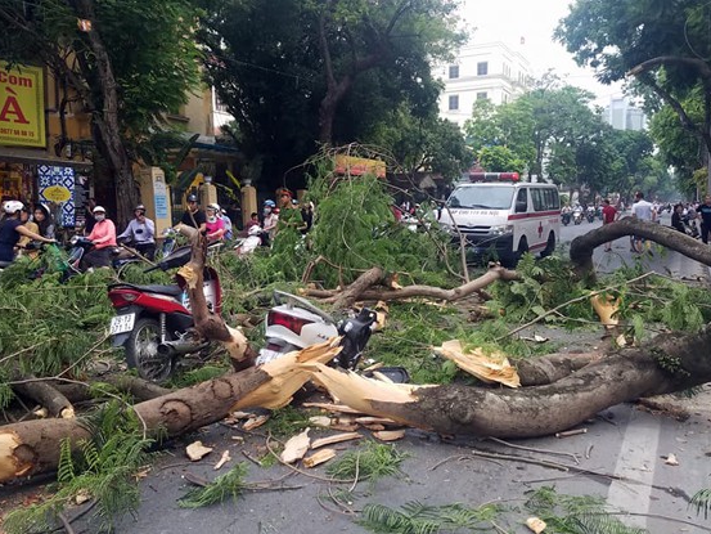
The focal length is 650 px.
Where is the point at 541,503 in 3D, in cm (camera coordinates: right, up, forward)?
(99, -125, 341)

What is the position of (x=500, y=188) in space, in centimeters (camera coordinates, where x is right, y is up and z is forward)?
(323, 174, 1431)

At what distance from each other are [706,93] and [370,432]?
18248 millimetres

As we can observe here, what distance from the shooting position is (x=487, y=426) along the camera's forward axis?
409 cm

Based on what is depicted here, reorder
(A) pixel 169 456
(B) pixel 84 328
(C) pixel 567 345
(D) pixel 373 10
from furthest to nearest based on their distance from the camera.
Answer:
(D) pixel 373 10 → (C) pixel 567 345 → (B) pixel 84 328 → (A) pixel 169 456

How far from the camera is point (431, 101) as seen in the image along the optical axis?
22893mm

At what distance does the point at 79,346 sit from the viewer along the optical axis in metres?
4.69

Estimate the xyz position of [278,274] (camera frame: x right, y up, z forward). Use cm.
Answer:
(-96, -10, 803)

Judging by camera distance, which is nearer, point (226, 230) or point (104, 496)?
point (104, 496)

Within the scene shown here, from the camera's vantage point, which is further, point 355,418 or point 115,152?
point 115,152

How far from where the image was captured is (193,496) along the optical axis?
350 cm

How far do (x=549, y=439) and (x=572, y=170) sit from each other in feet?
163

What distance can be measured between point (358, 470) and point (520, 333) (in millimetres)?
3811

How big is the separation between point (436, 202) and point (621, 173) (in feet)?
185

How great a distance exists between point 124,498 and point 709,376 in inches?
156

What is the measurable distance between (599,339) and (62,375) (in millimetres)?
5352

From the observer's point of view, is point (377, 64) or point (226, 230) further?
point (377, 64)

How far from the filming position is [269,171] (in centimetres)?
2361

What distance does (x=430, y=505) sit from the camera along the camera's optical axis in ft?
11.2

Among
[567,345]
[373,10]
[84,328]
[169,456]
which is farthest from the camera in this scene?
[373,10]

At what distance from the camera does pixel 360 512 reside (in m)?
3.34

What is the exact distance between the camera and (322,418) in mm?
4575

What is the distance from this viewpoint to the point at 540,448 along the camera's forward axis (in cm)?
417
